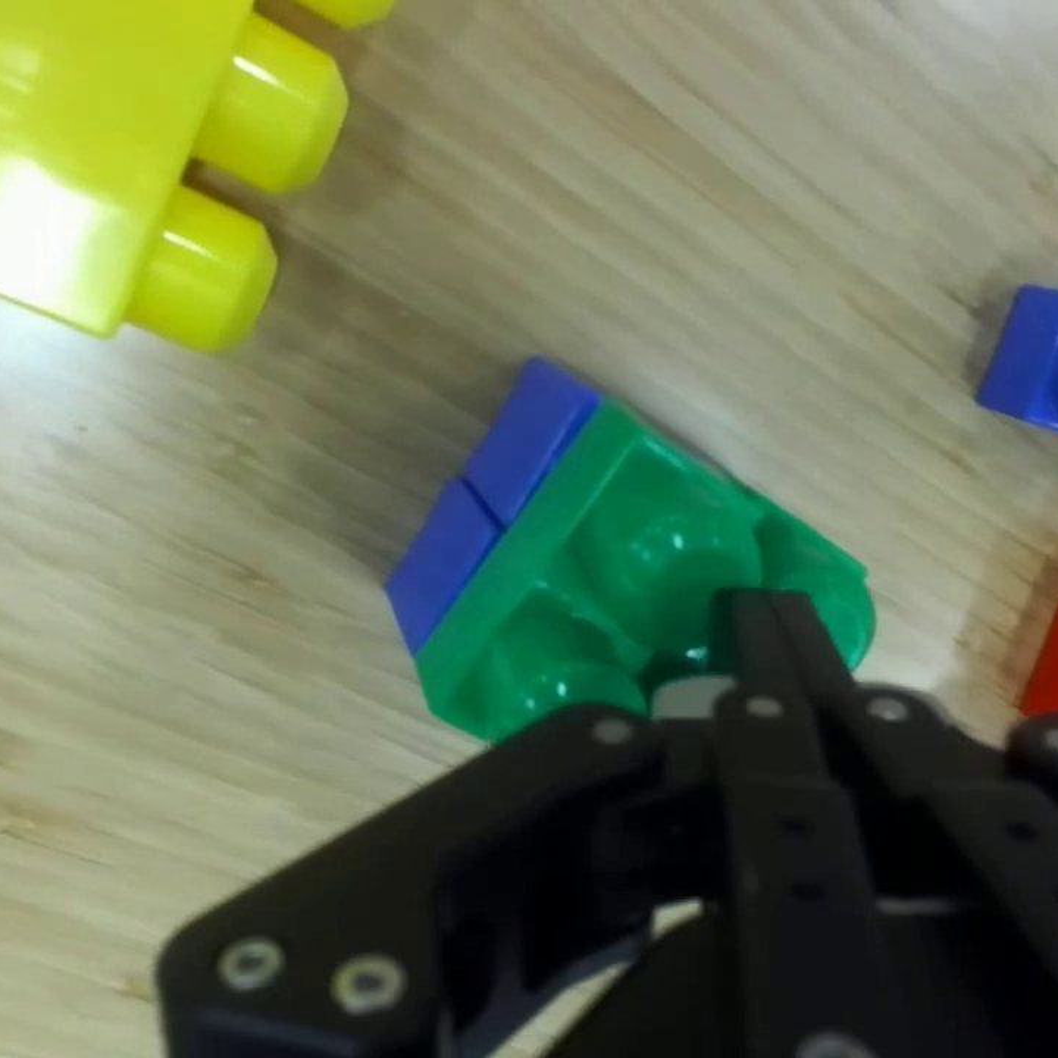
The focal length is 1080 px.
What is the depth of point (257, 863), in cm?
26.3
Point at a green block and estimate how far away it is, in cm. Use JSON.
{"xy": [578, 622], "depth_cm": 18.3}
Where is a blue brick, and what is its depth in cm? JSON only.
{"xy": [545, 413], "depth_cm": 21.0}
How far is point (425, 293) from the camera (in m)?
0.23
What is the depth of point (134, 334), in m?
0.21
